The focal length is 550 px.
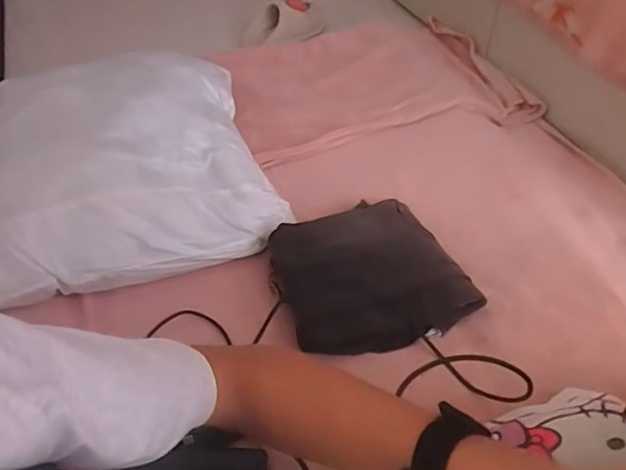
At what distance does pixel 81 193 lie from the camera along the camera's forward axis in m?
0.723

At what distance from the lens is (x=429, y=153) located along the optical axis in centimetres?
94.8

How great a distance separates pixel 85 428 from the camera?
0.285 m

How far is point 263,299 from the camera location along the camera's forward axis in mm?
795

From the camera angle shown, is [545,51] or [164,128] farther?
[545,51]

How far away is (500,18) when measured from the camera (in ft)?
3.831

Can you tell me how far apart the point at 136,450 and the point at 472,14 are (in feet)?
4.043

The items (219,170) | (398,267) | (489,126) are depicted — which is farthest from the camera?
(489,126)

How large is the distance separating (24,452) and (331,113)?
33.53 inches

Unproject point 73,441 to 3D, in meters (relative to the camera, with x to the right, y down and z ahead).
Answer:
(-0.123, 0.106, 0.279)

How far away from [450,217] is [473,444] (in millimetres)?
573

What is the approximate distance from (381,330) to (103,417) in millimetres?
419

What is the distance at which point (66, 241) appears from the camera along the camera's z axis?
28.10 inches

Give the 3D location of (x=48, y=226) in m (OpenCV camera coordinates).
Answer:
(-0.347, -0.011, 0.710)

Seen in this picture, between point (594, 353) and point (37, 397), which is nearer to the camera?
point (37, 397)

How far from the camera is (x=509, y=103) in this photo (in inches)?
43.96

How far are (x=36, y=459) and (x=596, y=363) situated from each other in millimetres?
563

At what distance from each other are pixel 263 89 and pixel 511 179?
497 millimetres

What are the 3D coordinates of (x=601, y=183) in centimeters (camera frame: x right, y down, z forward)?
(48.5, -8.6, 94.4)

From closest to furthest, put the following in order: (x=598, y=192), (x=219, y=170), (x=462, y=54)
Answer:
(x=219, y=170), (x=598, y=192), (x=462, y=54)

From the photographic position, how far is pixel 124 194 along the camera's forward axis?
730mm

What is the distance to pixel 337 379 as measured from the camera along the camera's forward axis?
0.377 meters
